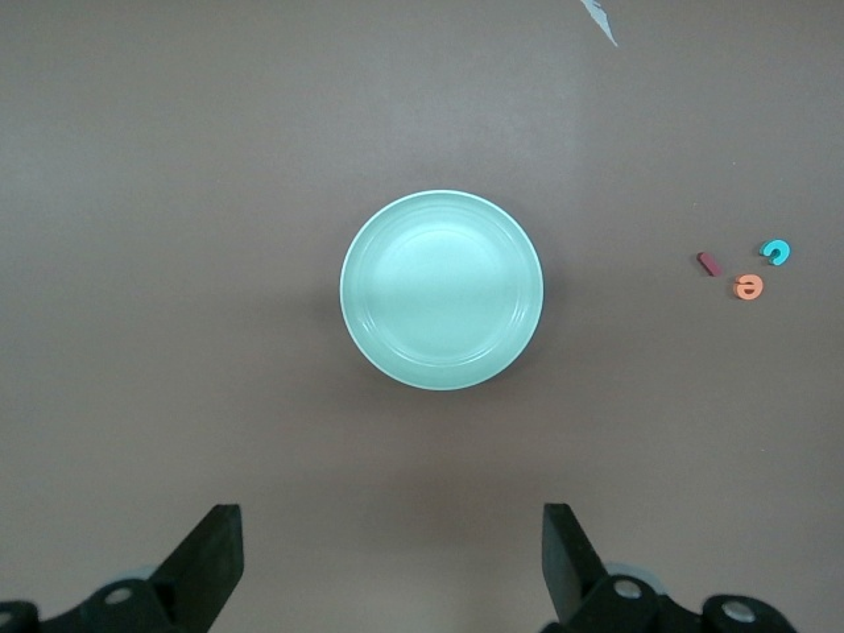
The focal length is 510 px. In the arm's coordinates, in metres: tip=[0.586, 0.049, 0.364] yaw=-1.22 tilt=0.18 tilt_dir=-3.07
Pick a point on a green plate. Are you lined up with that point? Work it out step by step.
Green plate: at (441, 280)
Where the gripper would land: (433, 290)
Offset right in the image ~ 0.008 m
Offset up in the image ~ 0.010 m
Image right, in the arm's axes = (cos(yaw), sin(yaw)) = (cos(-1.22), sin(-1.22)) = (0.344, -0.939)
Image up, in the arm's axes = (-sin(yaw), cos(yaw)) = (0.939, 0.344)
Move = offset right * image right + offset up * image up = 0.008 * (0.344, -0.939) + 0.010 * (0.939, 0.344) = (0.012, -0.004) m
Goal = tip + move = (0.586, 0.049) + (0.012, -0.004) = (0.598, 0.045) m
Distance to move = sqrt(0.012**2 + (-0.004)**2) = 0.013 m
Lined up (within 0.02 m)? 0.013 < 0.02, so yes
